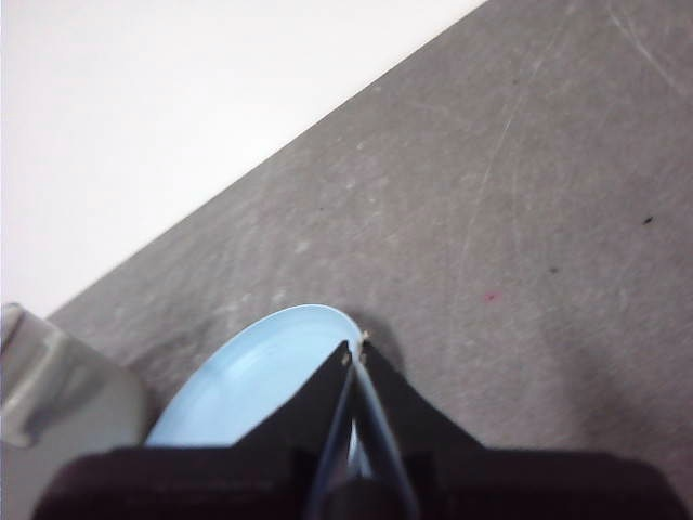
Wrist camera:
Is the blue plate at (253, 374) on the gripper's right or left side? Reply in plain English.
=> Relative to the gripper, the blue plate at (253, 374) is on the left.
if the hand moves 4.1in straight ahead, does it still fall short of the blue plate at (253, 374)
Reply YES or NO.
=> YES
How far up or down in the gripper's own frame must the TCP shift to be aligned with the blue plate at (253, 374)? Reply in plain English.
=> The up/down offset of the blue plate at (253, 374) from the tool axis, in the tool frame, is 5.8in down.
